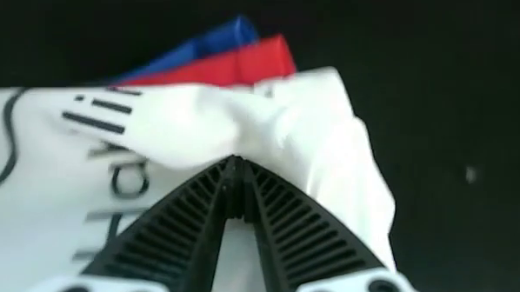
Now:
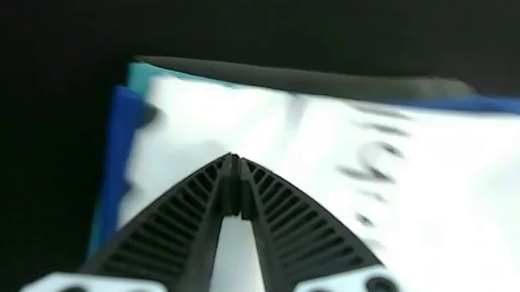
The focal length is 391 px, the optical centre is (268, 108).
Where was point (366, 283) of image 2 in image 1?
on the gripper
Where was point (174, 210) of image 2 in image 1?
on the gripper
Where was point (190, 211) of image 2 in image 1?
on the gripper
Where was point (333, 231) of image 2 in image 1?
on the gripper
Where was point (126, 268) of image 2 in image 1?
on the gripper
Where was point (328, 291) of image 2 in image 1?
on the gripper
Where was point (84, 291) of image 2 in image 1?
on the gripper
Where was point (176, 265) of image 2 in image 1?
on the gripper
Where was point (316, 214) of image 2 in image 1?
on the gripper
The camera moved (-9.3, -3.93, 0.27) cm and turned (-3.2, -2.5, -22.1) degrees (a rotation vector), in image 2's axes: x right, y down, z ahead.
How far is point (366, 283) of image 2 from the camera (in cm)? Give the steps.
In image 1: it moves with the camera, so can't triangulate
Depth ~ 7.9 cm
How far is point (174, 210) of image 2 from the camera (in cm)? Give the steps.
In image 1: it moves with the camera, so can't triangulate
Depth ~ 10.3 cm
